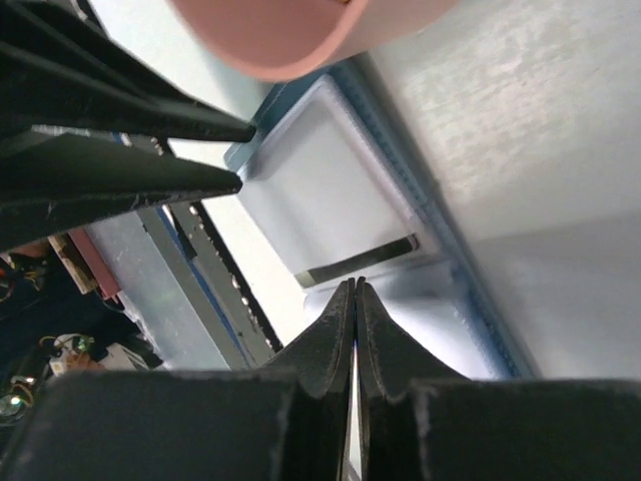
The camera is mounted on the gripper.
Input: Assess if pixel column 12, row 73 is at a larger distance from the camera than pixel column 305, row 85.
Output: no
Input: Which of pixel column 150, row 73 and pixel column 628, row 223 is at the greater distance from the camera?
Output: pixel column 150, row 73
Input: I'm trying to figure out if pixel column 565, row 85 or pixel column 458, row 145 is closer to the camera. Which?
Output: pixel column 565, row 85
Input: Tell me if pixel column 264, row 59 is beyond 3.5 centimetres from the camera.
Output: yes
